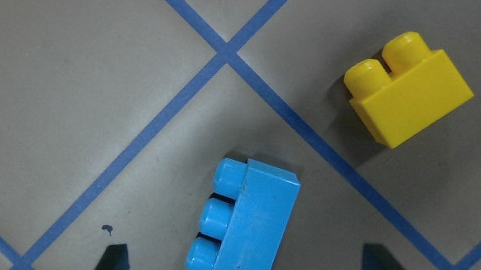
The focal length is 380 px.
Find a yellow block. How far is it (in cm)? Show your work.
Pixel: (399, 103)
Edge pixels: (382, 54), (429, 124)
Size in pixels = sqrt((429 - 382)^2 + (124 - 54)^2) = 84 px
Real size: about 5.6 cm
Distance = focal length * real size / size in pixels = 380 * 5.6 / 84 = 25.3 cm
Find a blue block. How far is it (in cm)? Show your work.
Pixel: (246, 229)
Edge pixels: (201, 215), (279, 243)
Size in pixels = sqrt((279 - 201)^2 + (243 - 215)^2) = 83 px
Real size: about 5.7 cm
Distance = focal length * real size / size in pixels = 380 * 5.7 / 83 = 26.1 cm
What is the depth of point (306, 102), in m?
0.283
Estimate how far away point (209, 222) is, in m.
0.267
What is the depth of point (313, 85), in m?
0.282
